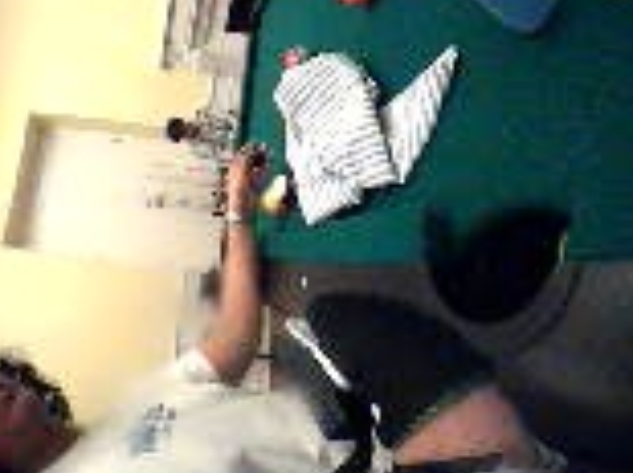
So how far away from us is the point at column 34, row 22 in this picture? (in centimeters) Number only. 189
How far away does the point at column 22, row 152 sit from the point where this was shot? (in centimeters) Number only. 228
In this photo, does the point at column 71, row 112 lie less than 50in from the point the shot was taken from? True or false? False.
